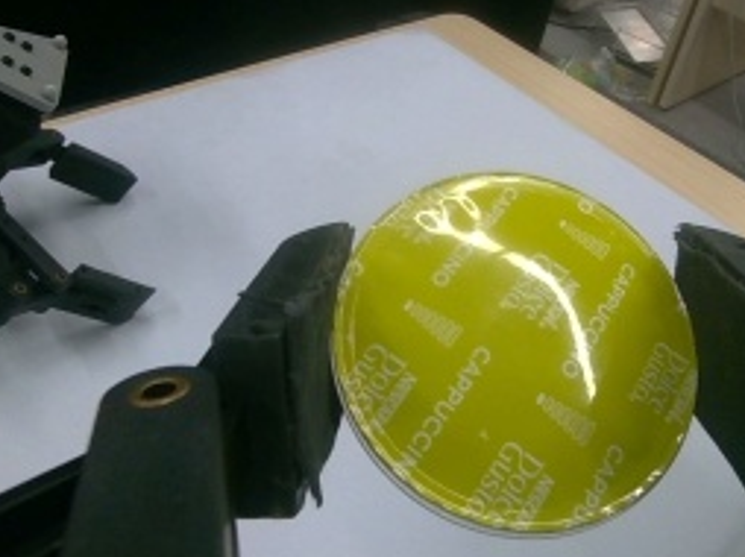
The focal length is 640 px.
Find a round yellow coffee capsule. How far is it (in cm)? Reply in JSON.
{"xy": [514, 344], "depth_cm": 8.4}
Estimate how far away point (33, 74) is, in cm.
25.4
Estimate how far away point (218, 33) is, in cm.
93.3
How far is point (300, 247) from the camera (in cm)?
9.0
